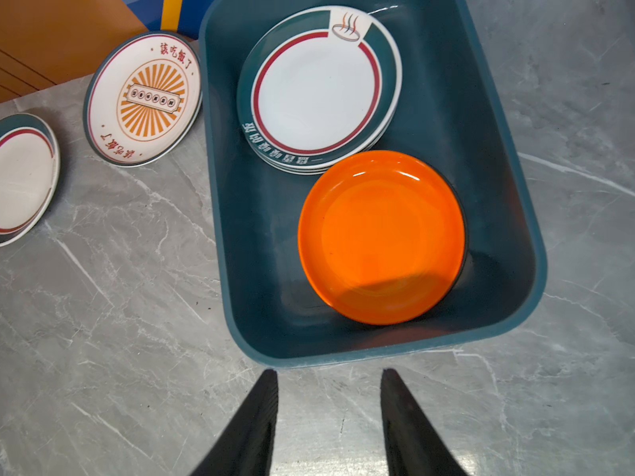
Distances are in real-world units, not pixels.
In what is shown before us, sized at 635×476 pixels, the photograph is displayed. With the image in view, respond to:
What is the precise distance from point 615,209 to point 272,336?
0.333 meters

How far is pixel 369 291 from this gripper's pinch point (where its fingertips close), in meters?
0.167

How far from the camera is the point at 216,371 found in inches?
11.87

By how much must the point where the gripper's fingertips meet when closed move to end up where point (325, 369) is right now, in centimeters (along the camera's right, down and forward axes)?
(0.5, 7.7, 18.0)

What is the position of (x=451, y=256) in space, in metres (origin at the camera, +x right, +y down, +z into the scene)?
(0.119, 0.015, 0.233)

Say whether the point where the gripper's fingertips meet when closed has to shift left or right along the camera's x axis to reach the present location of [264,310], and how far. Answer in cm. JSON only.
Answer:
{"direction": "left", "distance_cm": 5.5}

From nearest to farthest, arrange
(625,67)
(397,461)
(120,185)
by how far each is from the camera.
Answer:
(397,461) → (625,67) → (120,185)

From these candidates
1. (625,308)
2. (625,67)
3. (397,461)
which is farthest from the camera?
(625,67)

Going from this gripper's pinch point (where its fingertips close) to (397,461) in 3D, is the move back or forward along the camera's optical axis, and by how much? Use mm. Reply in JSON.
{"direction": "back", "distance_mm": 19}

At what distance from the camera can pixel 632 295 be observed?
22.3cm

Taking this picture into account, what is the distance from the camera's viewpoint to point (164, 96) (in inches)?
14.20

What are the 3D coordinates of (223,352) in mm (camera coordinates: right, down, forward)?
(-102, 118, 302)

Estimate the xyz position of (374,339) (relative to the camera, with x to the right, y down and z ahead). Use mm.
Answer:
(46, 76, 215)

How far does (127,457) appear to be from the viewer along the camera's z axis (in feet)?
1.024

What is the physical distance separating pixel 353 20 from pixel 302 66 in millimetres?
71

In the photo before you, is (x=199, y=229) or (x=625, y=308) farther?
(x=199, y=229)

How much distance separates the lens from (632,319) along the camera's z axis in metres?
0.221

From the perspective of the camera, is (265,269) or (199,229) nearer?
(265,269)

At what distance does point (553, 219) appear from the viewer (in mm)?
244

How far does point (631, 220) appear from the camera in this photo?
0.230 meters

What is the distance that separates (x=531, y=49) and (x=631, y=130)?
11.9 centimetres

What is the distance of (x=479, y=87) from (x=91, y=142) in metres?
0.454

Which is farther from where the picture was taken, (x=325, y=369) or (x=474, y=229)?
(x=325, y=369)

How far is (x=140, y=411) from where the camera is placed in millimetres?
316

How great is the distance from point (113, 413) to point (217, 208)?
27.1 centimetres

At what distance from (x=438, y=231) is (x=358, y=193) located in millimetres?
83

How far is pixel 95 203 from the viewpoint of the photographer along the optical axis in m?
0.371
